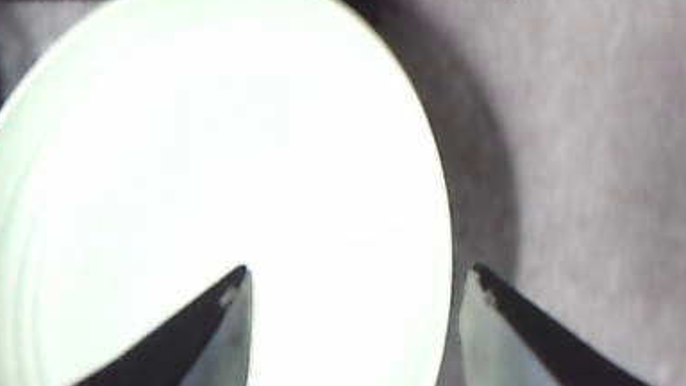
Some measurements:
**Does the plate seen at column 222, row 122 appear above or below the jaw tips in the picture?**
above

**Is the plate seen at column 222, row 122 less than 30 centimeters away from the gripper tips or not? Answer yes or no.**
yes

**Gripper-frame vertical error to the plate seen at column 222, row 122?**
down by 3.3 centimeters

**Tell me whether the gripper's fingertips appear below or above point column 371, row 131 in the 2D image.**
below

